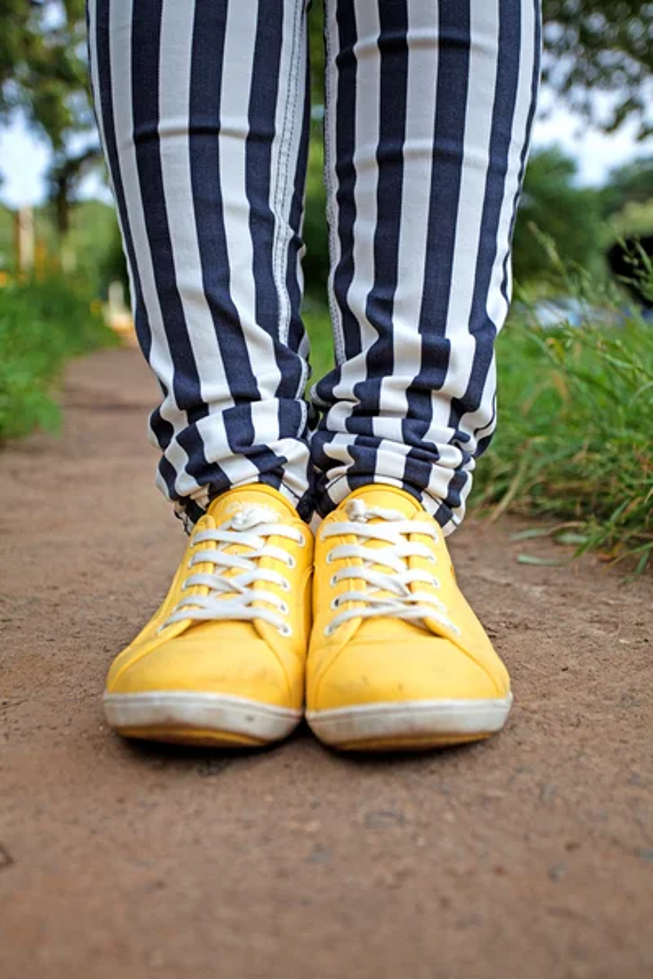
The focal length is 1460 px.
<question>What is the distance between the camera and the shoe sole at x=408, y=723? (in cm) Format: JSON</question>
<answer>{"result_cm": 67.9}</answer>
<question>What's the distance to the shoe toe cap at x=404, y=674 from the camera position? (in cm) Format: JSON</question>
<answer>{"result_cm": 68.9}</answer>
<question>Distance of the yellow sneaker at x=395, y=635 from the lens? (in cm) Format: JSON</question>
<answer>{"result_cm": 72.0}</answer>
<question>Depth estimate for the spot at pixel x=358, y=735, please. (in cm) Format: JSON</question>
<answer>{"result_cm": 68.3}</answer>
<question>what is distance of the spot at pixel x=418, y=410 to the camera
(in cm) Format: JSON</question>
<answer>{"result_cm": 77.6}</answer>
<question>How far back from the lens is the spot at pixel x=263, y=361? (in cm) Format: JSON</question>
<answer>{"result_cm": 78.8}</answer>
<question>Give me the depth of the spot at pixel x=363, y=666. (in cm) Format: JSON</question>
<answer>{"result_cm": 69.6}</answer>
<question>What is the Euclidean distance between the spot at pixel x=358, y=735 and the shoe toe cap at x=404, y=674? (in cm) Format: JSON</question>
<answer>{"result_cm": 3.6}</answer>
